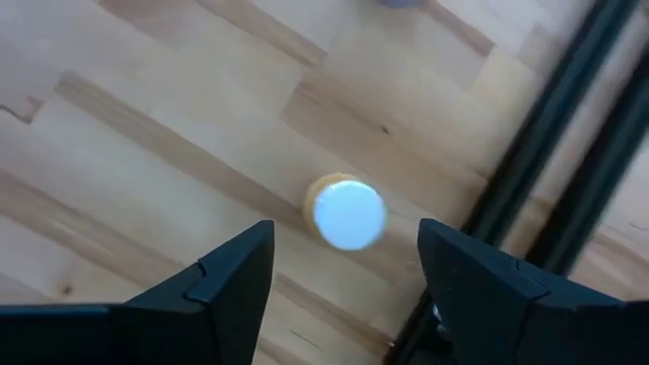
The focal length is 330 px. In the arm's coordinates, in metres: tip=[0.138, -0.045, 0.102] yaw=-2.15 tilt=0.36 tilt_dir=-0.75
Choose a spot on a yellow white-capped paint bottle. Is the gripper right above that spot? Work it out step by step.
Yellow white-capped paint bottle: pixel (345, 212)
Spot straight below the gripper: (346, 228)
Offset right in the image ~ -0.001 m
Offset up in the image ~ 0.007 m
Image right, in the arm's axes = (cos(yaw), sin(yaw)) = (cos(-2.15), sin(-2.15)) = (-0.547, -0.837)
Image up, in the arm's axes = (-sin(yaw), cos(yaw)) = (0.837, -0.547)
Move = offset right * image right + offset up * image up = -0.001 * (-0.547, -0.837) + 0.007 * (0.837, -0.547) = (0.006, -0.003) m
Target = tip + move = (0.138, -0.045) + (0.006, -0.003) = (0.144, -0.048) m
Length of the move = sqrt(0.006**2 + (-0.003)**2) = 0.007 m
Lined up (within 0.02 m)? 0.007 < 0.02, so yes
